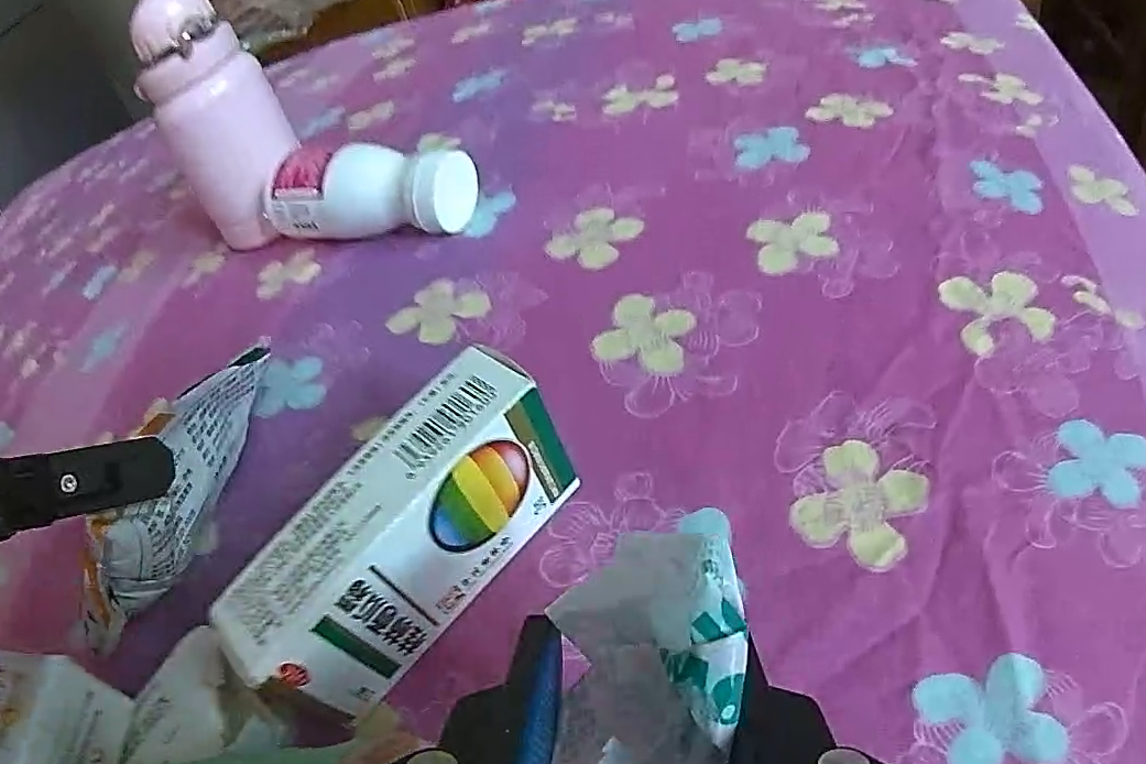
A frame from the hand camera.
Moving the rainbow logo horizontally to reach the plastic wrapper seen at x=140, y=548: right or left?
Left
Is the rainbow logo too wide to fit in a gripper that opens to 0.046 metres?
No
